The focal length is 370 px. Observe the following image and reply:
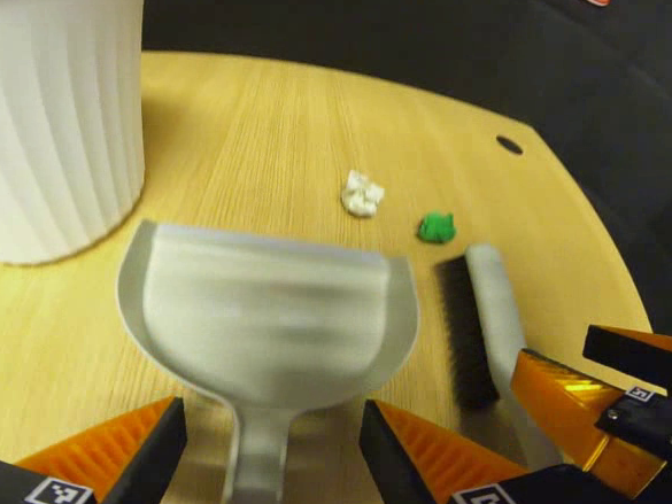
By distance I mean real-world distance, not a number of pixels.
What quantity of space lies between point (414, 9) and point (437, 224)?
348mm

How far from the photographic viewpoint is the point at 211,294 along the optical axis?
20.5 centimetres

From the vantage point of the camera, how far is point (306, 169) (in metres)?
0.303

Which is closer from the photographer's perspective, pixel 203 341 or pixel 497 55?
pixel 203 341

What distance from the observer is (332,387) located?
0.192 meters

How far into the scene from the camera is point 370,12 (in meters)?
0.376

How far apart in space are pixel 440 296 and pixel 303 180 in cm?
14.9

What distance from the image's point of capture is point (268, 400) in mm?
177

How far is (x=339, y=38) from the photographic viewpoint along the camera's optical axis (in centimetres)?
41.3

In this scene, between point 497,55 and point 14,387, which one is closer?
point 14,387

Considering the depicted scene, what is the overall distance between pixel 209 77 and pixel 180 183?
0.706 ft

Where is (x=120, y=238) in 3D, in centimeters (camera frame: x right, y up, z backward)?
(-14.4, 1.1, -21.4)

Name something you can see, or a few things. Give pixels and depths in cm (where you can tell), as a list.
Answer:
- small white broom (494, 310)
- white dustpan (270, 322): 20.6 cm
- white ribbed garbage bin (17, 103)

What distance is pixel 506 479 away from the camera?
8.1 cm

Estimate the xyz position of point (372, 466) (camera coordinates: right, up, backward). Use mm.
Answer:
(19, -96, -122)

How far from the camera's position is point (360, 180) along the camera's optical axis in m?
0.287

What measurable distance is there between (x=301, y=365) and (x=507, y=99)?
0.557 meters

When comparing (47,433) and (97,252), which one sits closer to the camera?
(47,433)
